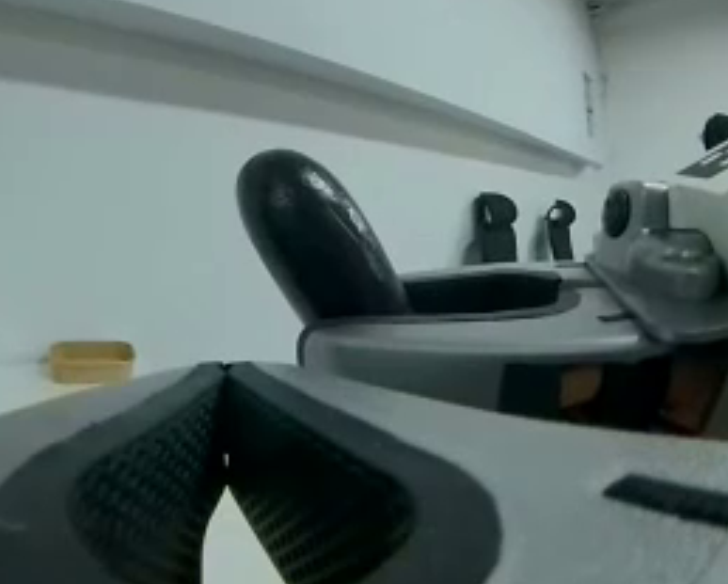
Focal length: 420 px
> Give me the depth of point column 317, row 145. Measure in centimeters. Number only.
128.9
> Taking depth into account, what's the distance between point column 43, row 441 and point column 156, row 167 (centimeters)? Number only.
97.5
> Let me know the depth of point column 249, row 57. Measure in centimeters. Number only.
99.6
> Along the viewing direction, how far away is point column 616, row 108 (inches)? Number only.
165.9
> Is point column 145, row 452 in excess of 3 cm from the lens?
yep
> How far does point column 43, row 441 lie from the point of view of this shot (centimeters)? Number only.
6.3
